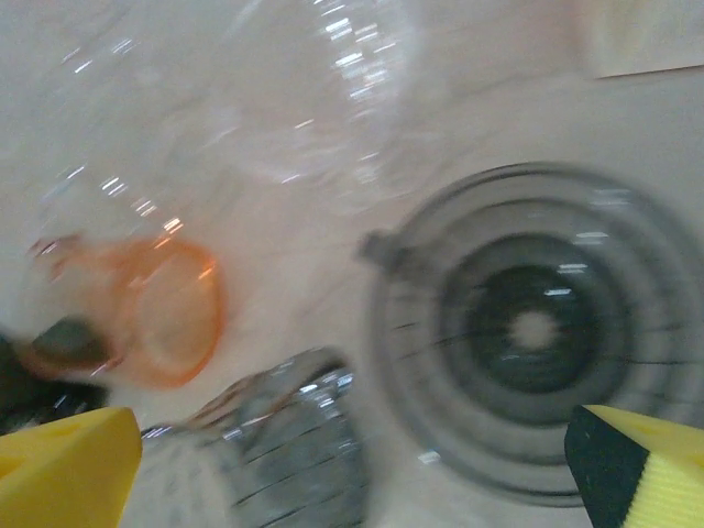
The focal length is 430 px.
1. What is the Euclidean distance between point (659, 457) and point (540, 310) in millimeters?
149 millimetres
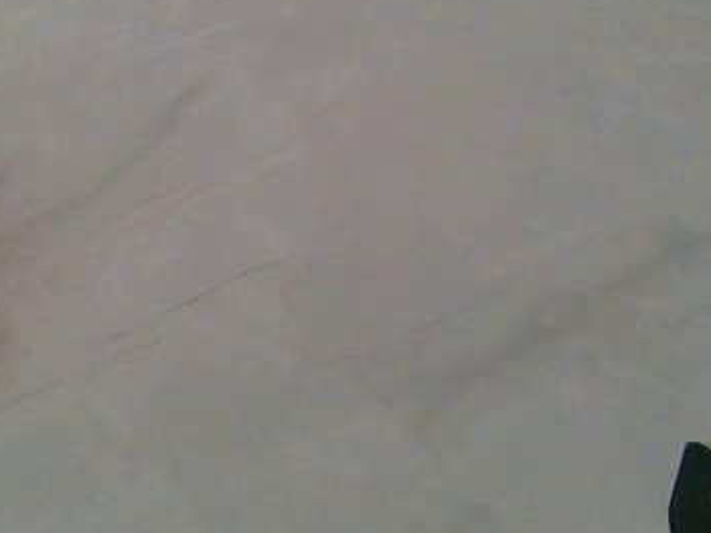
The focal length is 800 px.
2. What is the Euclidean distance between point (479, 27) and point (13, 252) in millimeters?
160 millimetres
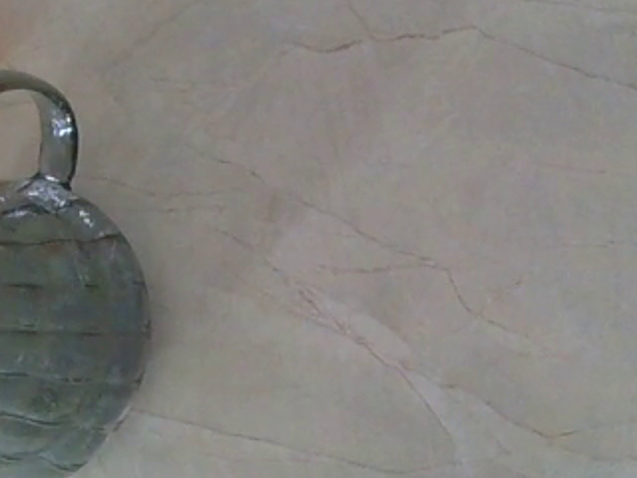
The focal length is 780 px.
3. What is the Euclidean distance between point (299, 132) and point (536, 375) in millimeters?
117 millimetres
